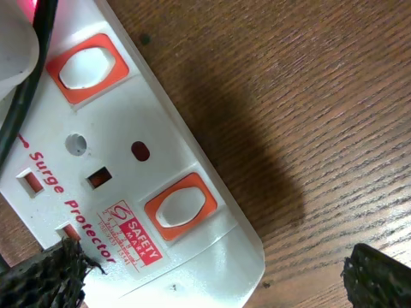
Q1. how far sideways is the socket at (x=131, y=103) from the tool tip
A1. left 29 millimeters

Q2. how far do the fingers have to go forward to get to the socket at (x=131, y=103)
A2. 20 millimeters

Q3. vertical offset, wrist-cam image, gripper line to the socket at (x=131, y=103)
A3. up 48 millimeters

